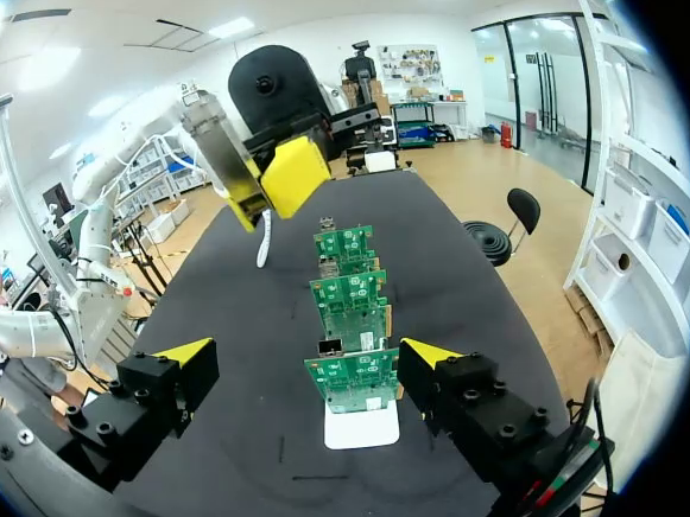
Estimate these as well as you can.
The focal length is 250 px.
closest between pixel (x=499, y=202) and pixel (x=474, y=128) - Pixel (x=499, y=202)
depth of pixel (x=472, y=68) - 123 inches
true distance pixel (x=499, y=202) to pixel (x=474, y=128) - 111 inches
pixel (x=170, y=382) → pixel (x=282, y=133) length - 7 inches
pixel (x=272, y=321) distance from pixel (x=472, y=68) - 202 inches
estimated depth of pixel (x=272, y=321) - 15 inches
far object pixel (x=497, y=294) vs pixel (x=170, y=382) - Pixel (x=497, y=294)
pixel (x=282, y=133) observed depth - 7 inches
